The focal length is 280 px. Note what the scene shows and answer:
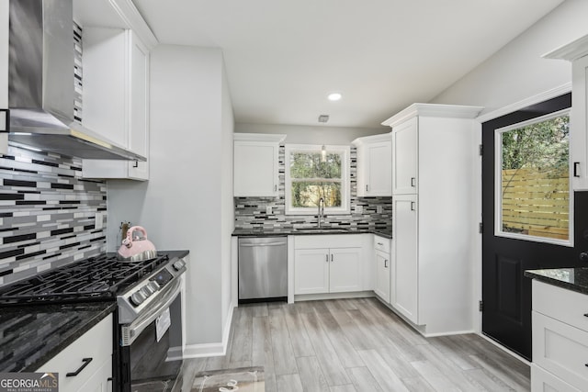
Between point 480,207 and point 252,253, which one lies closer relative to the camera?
point 480,207

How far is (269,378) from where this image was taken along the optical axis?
2076mm

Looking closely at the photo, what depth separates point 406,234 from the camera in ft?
9.61

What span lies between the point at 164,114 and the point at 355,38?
1.69m

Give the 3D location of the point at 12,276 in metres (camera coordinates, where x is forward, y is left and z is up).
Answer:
(1.37, 1.37, -0.39)

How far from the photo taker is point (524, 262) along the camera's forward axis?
230cm

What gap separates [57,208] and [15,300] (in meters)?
0.69

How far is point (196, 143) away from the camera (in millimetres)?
2348

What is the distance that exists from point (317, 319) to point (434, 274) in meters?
1.31

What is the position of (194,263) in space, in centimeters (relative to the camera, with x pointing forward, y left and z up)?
(236, 83, -56)

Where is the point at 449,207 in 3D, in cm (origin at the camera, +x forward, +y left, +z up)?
(277, -153, -11)

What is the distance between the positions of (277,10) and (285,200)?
2.73 m

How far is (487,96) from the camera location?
2.69m

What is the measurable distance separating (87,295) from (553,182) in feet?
9.84

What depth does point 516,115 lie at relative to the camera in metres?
2.36

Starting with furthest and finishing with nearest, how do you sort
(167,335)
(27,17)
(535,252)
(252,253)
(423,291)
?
(252,253), (423,291), (535,252), (167,335), (27,17)

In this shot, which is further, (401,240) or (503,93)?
(401,240)

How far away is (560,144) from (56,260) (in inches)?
136

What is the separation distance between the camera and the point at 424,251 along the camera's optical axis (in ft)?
8.94

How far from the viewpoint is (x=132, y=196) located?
7.47 ft

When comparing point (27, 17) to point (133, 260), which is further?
point (133, 260)

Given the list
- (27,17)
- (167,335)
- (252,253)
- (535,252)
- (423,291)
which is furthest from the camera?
(252,253)

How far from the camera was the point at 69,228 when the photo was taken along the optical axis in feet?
5.86
